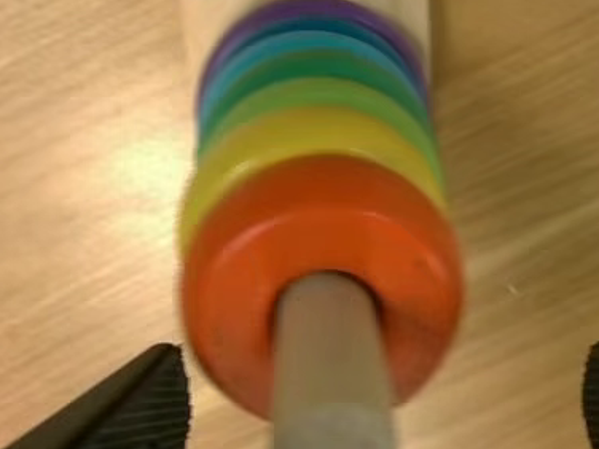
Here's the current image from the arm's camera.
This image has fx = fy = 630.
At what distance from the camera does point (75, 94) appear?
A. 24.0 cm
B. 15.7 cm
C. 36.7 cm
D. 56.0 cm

A.

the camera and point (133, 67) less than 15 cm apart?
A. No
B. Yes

A.

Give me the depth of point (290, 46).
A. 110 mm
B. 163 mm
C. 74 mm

B.

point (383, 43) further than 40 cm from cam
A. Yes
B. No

B.

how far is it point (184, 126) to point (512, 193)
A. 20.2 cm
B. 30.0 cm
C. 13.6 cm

C.

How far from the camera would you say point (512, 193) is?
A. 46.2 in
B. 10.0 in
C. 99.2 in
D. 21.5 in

B.

